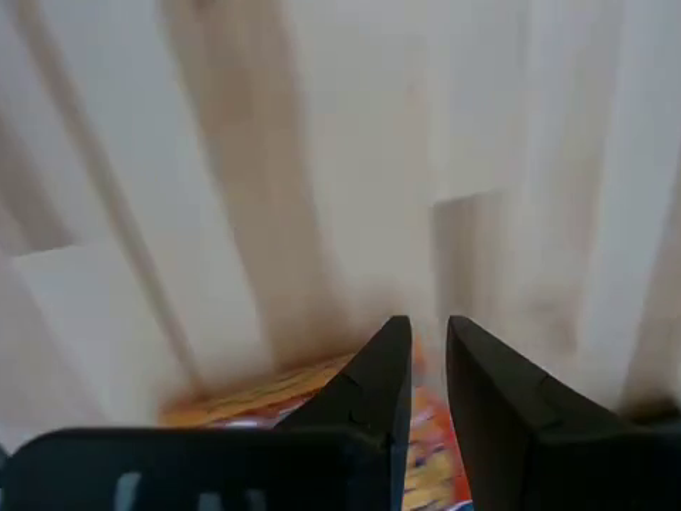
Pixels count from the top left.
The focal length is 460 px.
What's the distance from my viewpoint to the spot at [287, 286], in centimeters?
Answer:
21.9 centimeters or so.
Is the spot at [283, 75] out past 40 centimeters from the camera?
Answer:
no
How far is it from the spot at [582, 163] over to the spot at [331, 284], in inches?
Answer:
5.1 inches
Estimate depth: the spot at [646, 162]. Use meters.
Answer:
Roughly 0.207 meters from the viewpoint.
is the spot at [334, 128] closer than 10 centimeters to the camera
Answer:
no
